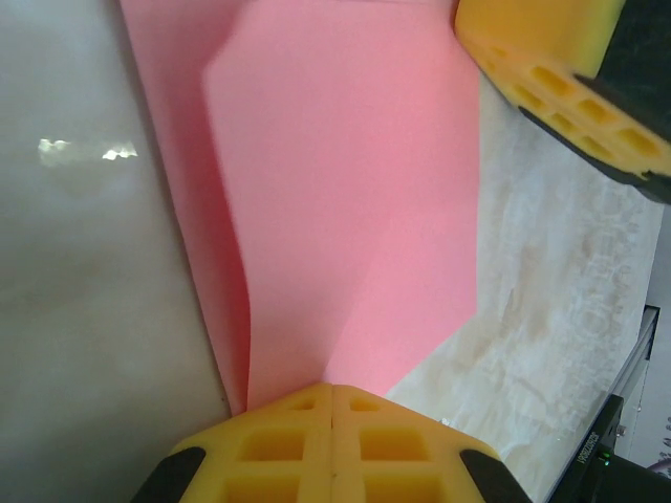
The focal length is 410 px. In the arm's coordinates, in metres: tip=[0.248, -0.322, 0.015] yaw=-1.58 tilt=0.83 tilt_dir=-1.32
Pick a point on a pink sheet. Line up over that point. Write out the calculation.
Pink sheet: pixel (337, 146)
Going straight down, the gripper lands at: (322, 399)
Gap right in the image: about 0.004 m
Gap up in the image: about 0.057 m
Image right, in the arm's axes = (cos(yaw), sin(yaw)) = (cos(-1.58), sin(-1.58)) = (-0.009, -1.000)
Image up, in the arm's axes = (-sin(yaw), cos(yaw)) = (1.000, -0.009)
Move = gap right * image right + gap up * image up = 0.004 * (-0.009, -1.000) + 0.057 * (1.000, -0.009) = (0.057, -0.005) m
Target = tip + move = (0.248, -0.322) + (0.057, -0.005) = (0.305, -0.327) m
Length of the move = sqrt(0.057^2 + (-0.005)^2) = 0.057 m
Lined up to begin with (within 0.02 m)? 0.057 >= 0.02, so no
